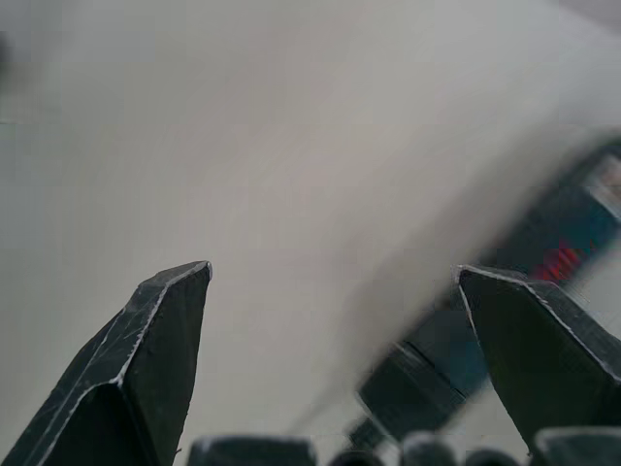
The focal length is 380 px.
[request] Which is farther out, pixel x=509, y=407 or pixel x=469, y=188?
[reply] Pixel x=469, y=188, by depth.
[request] How far does the camera sit from pixel x=421, y=356?
[reply] Maybe 0.154 m.
[request] How far away does pixel x=584, y=326 sit from the point where this was shot?
[reply] Around 0.065 m.
[request] Please compare pixel x=533, y=220 and pixel x=509, y=275 and say which is nearer to the camera.
[reply] Pixel x=509, y=275 is nearer the lens.
[request] Can you tell how far pixel x=549, y=343 is from the camera?
[reply] The camera is 0.068 m from pixel x=549, y=343.
[request] Compute the norm of the vector from pixel x=509, y=407 to pixel x=584, y=326.
[reply] Roughly 0.026 m in a straight line.
